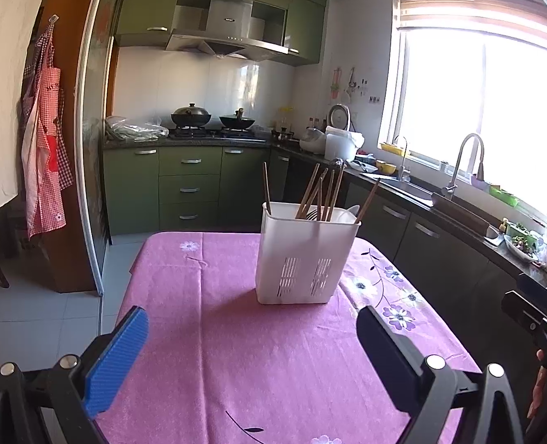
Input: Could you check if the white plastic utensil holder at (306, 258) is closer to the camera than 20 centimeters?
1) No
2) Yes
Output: 1
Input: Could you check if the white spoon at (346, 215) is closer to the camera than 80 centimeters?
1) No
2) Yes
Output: 2
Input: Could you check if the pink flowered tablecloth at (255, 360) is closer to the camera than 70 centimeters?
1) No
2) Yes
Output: 2
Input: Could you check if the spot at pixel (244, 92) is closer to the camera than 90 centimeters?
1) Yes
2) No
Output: 2
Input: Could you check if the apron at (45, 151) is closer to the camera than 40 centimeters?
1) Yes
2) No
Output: 2
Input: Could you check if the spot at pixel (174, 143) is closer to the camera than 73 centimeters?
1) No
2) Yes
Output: 1
